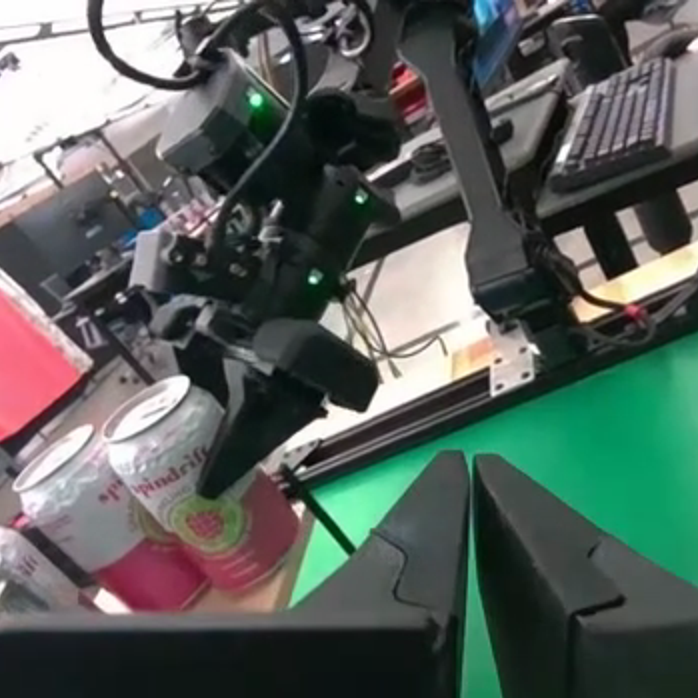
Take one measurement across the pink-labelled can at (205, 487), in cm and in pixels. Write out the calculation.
Real span ≈ 13.1 cm
Opposite edges: (136, 397), (271, 573)
Span in pixels = √((271 - 136)² + (573 - 397)²) = 222 px
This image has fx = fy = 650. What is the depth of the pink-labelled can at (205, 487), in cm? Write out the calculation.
Distance = focal length · real span / span in pixels = 650 · 13.1 / 222 = 38.4 cm
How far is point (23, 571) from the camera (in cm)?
25.5
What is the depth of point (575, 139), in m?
0.985
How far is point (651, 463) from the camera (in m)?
0.514
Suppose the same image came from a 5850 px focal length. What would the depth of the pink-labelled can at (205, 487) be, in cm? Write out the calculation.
Distance = focal length · real span / span in pixels = 5850 · 13.1 / 222 = 345.2 cm
